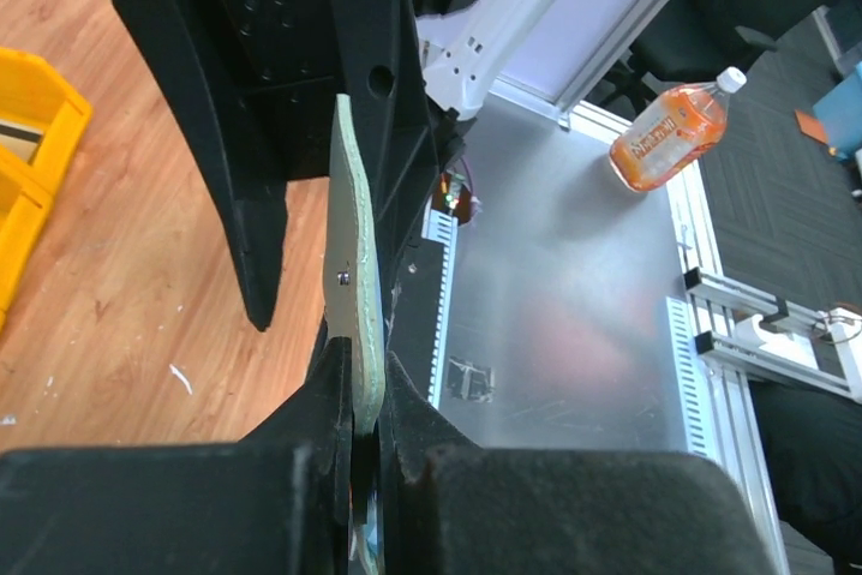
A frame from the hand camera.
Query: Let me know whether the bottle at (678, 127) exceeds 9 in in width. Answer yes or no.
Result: no
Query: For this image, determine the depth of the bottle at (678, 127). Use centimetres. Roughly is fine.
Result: 73
